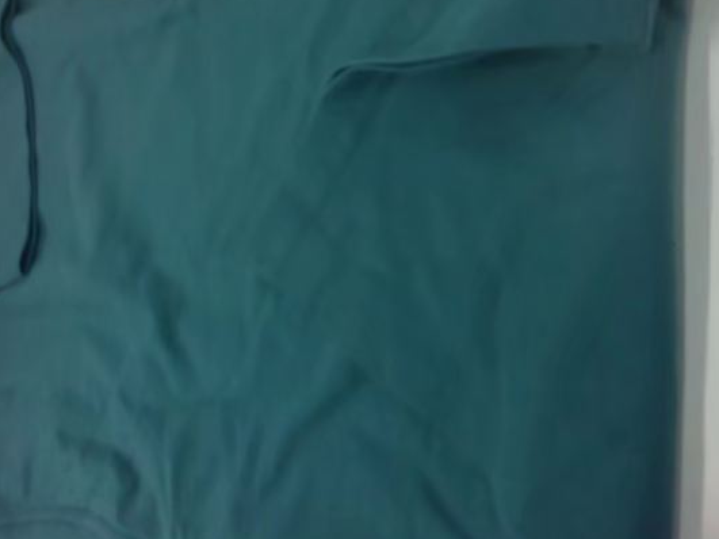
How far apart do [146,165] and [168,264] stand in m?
0.05

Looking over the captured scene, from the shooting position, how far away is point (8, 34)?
18.29 inches

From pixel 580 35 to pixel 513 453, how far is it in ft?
0.40

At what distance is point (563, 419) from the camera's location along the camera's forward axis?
0.23 m

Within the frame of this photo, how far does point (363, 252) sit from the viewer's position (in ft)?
0.92

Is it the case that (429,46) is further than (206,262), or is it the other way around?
(206,262)

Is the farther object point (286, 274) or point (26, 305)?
point (26, 305)

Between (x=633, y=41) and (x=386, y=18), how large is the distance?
9.6 centimetres

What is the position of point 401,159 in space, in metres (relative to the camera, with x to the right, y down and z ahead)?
(0.014, -0.037, 0.277)

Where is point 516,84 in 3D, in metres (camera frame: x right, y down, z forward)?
(0.048, -0.056, 0.250)

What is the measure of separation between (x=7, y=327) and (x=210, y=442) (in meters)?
0.17

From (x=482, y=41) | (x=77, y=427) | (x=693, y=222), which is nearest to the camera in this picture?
(x=693, y=222)

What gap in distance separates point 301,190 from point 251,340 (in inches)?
2.34

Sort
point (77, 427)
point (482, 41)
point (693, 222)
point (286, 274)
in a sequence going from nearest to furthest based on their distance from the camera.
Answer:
point (693, 222), point (482, 41), point (286, 274), point (77, 427)

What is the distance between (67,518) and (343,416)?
0.16m

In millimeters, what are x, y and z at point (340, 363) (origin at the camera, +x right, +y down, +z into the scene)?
(-6, 32, 280)

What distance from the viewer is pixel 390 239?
27.4 cm

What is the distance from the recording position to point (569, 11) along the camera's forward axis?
240 mm

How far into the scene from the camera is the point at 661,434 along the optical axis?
0.698 feet

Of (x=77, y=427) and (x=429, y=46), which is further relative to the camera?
(x=77, y=427)

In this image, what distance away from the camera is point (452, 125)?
265mm

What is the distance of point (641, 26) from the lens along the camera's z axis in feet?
0.74

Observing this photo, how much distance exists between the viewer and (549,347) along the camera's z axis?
23.2cm
